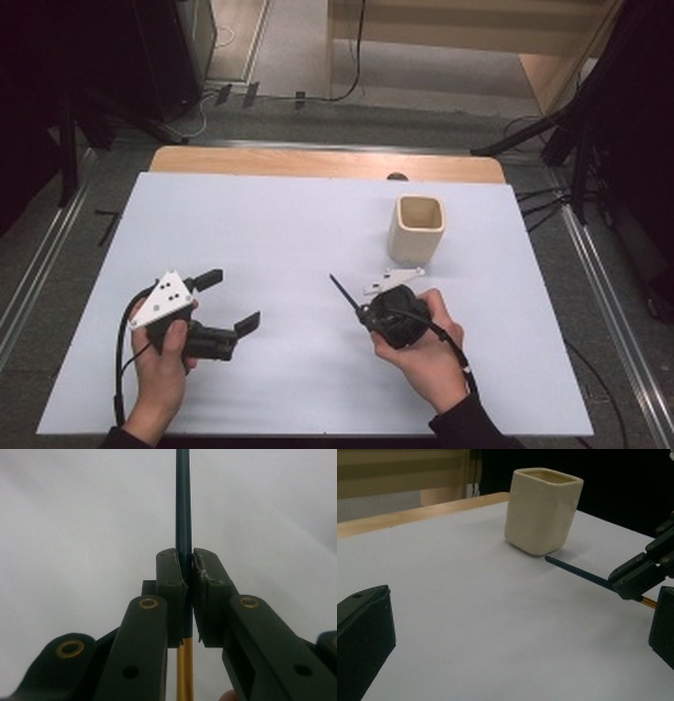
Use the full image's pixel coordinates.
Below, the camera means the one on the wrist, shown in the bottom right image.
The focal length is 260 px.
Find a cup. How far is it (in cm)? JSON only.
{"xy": [544, 511], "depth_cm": 34.7}
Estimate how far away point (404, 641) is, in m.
0.235
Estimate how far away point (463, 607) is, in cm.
28.3
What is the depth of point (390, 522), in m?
0.472
